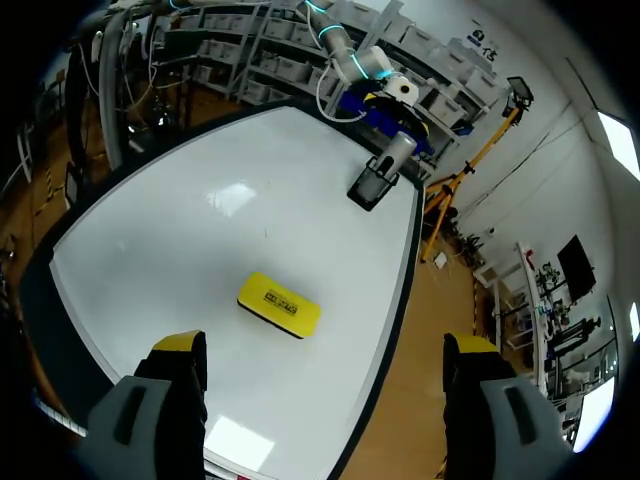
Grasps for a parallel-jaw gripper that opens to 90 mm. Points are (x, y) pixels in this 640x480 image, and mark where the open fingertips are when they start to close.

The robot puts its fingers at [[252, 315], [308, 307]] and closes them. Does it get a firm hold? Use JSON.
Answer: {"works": false, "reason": "too_narrow"}

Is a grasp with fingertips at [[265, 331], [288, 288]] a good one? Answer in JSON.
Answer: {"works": true}

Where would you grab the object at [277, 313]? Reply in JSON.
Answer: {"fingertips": [[264, 334], [297, 290]]}

